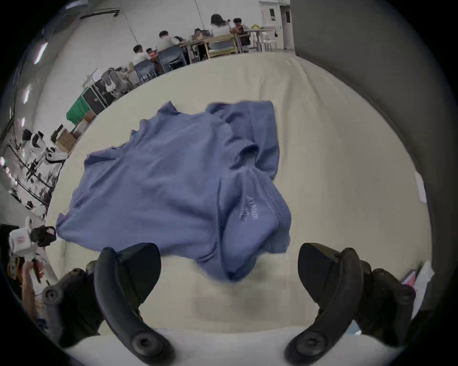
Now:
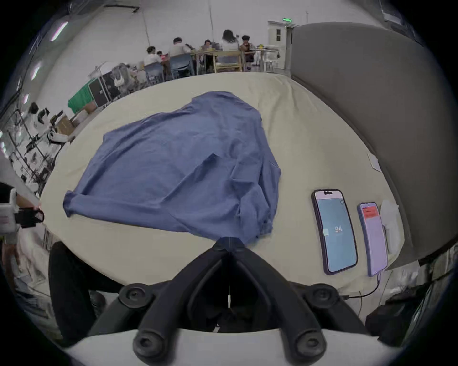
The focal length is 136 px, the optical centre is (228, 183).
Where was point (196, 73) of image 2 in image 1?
[189, 63]
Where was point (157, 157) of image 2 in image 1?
[113, 221]
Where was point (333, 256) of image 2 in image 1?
out of view
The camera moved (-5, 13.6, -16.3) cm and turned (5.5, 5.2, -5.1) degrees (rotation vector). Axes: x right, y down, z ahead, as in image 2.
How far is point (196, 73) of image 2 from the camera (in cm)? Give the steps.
In image 1: (189, 63)
Lens distortion: too large to triangulate
Depth ≈ 251.7 cm
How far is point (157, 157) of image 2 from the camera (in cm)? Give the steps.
In image 1: (113, 221)
Lens distortion: too large to triangulate
Depth ≈ 32.3 cm
